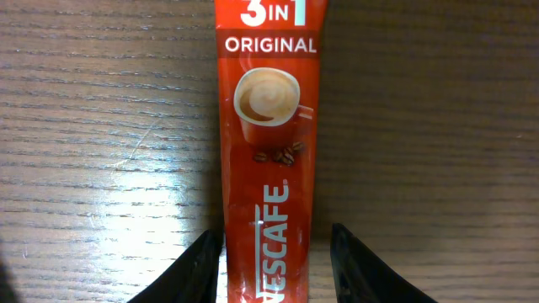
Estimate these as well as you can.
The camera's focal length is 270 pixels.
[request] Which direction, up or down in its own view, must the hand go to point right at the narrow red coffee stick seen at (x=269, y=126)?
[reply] up
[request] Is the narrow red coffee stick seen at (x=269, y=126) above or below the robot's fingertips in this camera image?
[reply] above
